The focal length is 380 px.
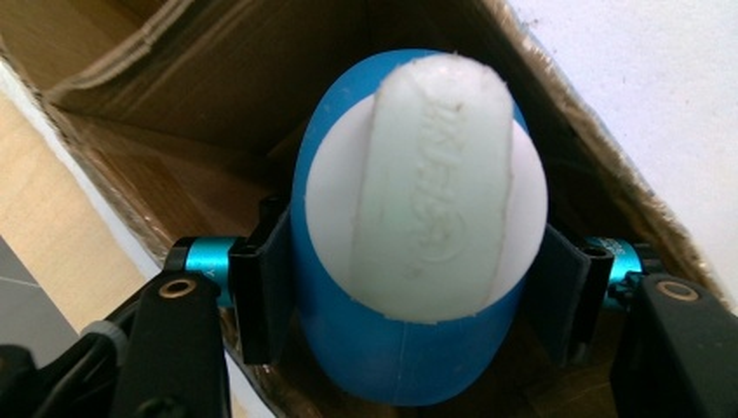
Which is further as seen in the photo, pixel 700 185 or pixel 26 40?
pixel 700 185

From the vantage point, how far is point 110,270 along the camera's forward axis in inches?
11.13

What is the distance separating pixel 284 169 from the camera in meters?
0.250

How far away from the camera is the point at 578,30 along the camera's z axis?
0.237 m

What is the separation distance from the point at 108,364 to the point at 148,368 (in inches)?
0.76

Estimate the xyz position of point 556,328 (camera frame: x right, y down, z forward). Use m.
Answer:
(0.041, 0.026, 0.083)

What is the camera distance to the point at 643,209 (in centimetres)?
7.9

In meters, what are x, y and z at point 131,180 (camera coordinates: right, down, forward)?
(-0.060, -0.007, 0.095)

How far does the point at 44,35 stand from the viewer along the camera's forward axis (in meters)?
0.107

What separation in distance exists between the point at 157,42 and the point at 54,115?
2.9 centimetres

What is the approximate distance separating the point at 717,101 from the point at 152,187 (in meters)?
0.310

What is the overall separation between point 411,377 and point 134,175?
86 mm

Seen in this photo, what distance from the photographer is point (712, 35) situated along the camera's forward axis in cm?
23.1

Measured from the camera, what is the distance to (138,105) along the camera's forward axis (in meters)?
0.105

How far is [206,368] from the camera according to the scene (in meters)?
0.053

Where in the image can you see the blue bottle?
(409, 347)

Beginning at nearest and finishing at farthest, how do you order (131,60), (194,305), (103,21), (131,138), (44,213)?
1. (194,305)
2. (131,60)
3. (131,138)
4. (103,21)
5. (44,213)

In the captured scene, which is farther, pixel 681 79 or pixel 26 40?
pixel 681 79
